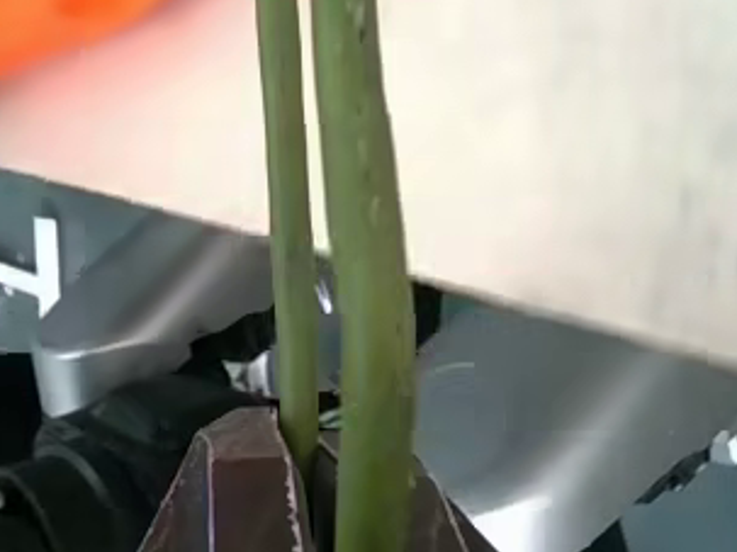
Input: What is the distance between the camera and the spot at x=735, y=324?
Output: About 11.3 centimetres
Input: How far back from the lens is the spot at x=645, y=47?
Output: About 11.8 centimetres
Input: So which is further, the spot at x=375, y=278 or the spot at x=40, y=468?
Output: The spot at x=40, y=468
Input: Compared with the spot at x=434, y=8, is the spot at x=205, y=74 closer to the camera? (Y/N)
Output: N
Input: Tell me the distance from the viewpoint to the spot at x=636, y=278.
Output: About 12.2 centimetres
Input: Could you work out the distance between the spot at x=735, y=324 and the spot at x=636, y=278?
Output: About 1.3 centimetres
